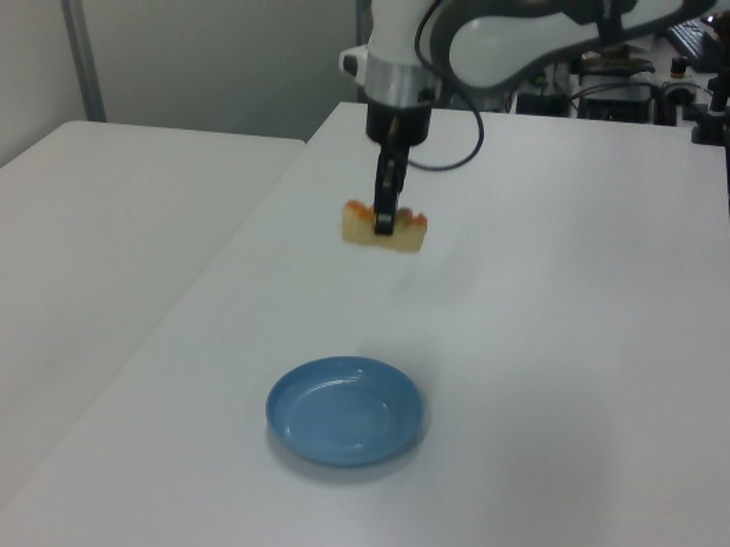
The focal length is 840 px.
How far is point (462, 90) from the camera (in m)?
0.83
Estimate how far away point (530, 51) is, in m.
0.79
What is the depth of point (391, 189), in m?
0.98
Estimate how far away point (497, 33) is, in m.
0.78
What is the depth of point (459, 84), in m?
0.82
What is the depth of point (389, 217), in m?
1.04
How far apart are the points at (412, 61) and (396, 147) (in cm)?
10.5
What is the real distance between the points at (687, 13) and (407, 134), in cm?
31.1
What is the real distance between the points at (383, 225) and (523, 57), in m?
0.31
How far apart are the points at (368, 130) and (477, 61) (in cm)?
21.1
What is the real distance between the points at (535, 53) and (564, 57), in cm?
2.8
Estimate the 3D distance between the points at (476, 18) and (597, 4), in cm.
10.7
